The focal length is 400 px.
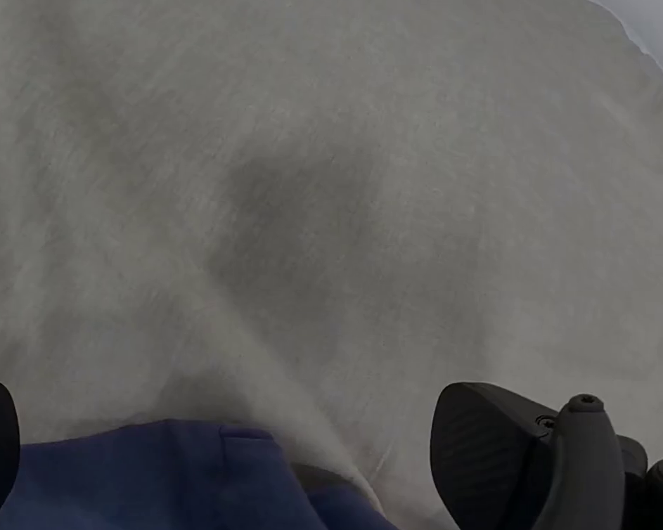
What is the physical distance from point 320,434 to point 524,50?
27.8 cm

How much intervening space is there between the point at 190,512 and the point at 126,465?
2.2 centimetres

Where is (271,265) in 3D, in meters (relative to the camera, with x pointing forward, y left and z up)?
(0.125, 0.019, 0.000)

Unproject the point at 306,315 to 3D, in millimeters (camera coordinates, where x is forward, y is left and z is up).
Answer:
(126, 8, -16)

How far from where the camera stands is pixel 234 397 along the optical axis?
0.11 m

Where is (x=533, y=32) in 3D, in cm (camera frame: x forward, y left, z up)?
(26.7, -17.6, 17.4)

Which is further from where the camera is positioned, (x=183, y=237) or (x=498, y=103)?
(x=498, y=103)

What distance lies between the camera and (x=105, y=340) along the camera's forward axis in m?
0.10

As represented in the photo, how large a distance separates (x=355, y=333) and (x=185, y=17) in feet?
0.47

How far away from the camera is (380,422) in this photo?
4.99 inches

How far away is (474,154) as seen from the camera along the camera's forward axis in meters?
0.18

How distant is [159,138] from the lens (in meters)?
0.12

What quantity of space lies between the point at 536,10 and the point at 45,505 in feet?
1.50

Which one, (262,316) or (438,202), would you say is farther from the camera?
(438,202)

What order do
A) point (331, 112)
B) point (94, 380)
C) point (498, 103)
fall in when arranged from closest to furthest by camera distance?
point (94, 380) → point (331, 112) → point (498, 103)

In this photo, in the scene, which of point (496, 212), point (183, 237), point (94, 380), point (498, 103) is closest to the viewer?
point (94, 380)

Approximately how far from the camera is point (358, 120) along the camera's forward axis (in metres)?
0.16

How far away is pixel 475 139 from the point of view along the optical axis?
0.18m

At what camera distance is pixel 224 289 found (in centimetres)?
11.7

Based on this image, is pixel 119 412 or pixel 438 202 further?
pixel 438 202

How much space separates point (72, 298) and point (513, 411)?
117 mm

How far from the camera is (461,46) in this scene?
0.689ft
